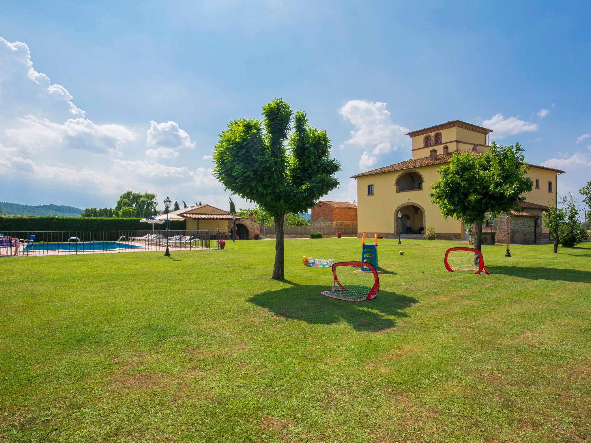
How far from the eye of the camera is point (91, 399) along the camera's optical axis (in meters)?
3.14

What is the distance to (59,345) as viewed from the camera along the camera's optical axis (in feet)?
14.7

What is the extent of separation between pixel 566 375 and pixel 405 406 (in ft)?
7.28

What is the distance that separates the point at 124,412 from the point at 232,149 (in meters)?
6.85

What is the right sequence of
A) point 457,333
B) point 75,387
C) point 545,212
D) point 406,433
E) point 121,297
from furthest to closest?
point 545,212 → point 121,297 → point 457,333 → point 75,387 → point 406,433

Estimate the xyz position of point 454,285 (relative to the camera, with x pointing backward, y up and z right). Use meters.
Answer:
(-9.19, -1.87, 4.67)

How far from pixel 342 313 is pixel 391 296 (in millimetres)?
2150

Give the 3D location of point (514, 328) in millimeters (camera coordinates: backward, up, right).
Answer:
(-5312, -1824, 3733)

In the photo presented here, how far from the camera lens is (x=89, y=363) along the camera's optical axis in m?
3.92

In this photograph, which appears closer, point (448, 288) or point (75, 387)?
point (75, 387)

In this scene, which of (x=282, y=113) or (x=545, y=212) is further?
(x=545, y=212)

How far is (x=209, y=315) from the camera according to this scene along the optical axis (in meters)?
5.99

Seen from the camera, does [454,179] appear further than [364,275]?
Yes

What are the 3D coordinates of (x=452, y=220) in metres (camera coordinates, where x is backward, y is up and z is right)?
(-33.03, 0.14, 16.59)

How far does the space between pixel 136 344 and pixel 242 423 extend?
258 cm

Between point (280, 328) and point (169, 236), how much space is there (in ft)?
88.5

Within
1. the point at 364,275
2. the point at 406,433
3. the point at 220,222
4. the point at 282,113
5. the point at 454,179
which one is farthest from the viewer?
the point at 220,222

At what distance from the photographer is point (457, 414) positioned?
2.93m

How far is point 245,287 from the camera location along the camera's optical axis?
8.83m

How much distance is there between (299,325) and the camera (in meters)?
5.49

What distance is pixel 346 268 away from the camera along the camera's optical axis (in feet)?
41.4

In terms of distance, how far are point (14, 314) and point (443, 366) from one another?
7.60 m

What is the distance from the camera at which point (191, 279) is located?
32.7 feet
